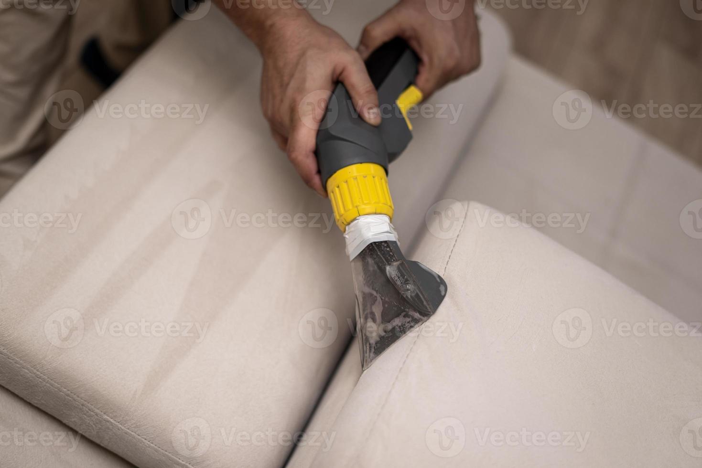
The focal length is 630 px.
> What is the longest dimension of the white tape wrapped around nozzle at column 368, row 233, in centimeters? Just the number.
4.5
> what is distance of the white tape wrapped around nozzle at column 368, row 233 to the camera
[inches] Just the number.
22.6
